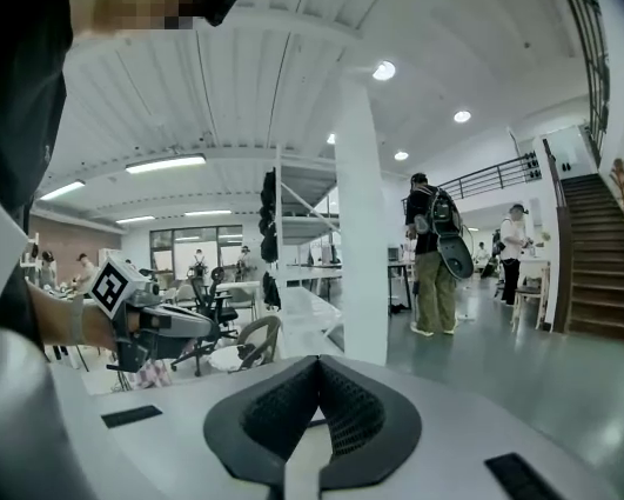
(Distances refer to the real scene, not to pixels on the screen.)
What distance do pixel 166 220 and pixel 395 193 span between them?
26.301 feet

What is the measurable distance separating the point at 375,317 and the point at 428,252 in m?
0.981

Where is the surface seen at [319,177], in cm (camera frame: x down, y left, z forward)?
(-63.7, -5.6, 151.0)

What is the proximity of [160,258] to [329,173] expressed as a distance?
5.844 metres

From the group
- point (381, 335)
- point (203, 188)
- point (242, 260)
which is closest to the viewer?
point (381, 335)

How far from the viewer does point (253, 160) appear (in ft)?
8.246

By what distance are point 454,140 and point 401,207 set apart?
3.043 m

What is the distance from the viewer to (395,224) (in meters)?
6.396

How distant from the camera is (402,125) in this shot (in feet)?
14.785

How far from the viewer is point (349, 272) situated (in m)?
1.179

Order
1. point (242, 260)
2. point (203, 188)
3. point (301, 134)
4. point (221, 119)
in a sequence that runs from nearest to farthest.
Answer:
1. point (221, 119)
2. point (301, 134)
3. point (203, 188)
4. point (242, 260)

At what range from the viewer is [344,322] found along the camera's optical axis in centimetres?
122.5

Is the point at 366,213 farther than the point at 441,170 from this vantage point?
No

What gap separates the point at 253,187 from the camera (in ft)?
12.951

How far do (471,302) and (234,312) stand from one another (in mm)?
3661

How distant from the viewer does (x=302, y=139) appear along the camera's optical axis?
7.777 ft

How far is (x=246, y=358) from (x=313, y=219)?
109.1cm

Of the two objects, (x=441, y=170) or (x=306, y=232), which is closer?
(x=306, y=232)

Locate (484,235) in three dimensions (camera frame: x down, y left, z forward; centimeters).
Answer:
(-60.5, -564.4, 439.0)

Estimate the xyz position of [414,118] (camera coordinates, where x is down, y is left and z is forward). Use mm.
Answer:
(-3924, -2880, 4144)

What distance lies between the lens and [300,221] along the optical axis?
4.481 ft

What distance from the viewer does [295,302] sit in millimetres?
2051

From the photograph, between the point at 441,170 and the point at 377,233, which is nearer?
the point at 377,233
